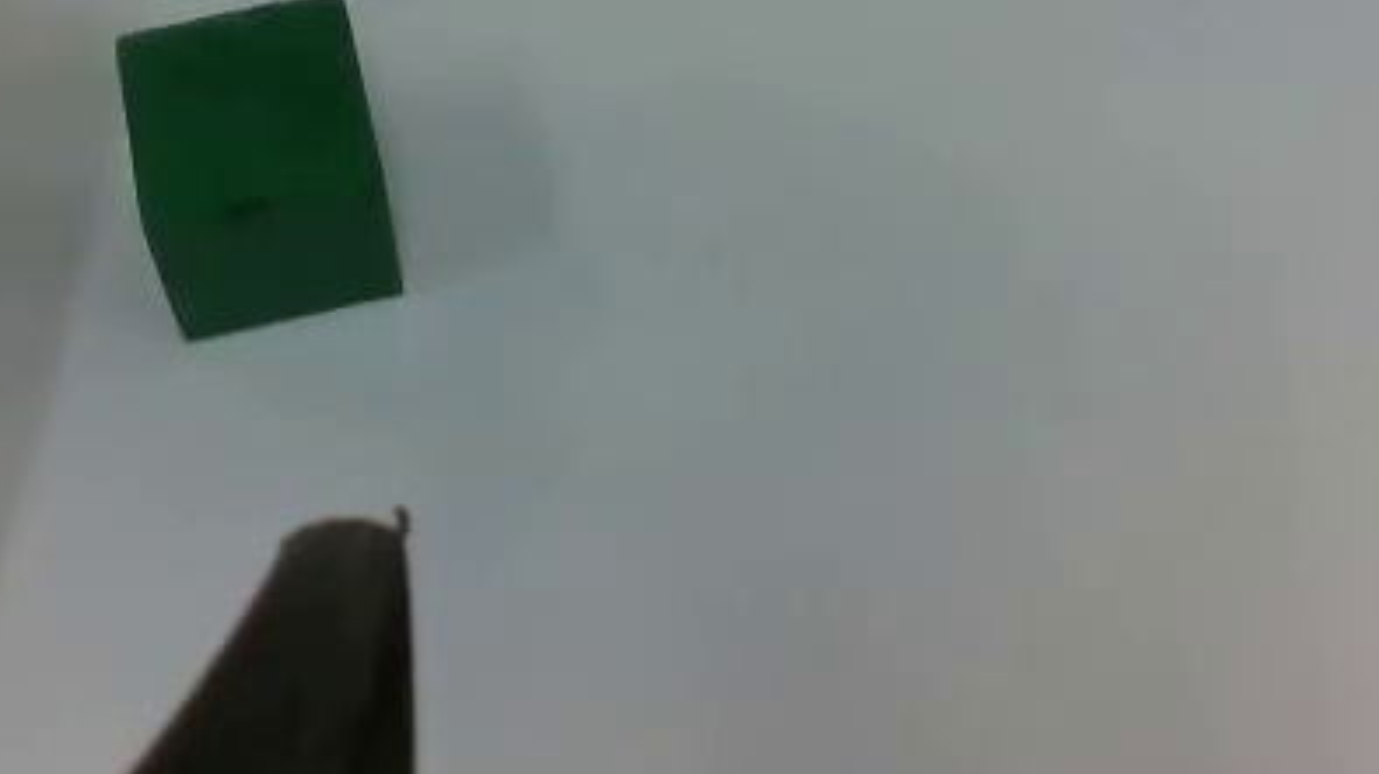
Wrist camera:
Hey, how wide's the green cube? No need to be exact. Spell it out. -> five centimetres
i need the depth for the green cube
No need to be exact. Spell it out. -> forty-two centimetres
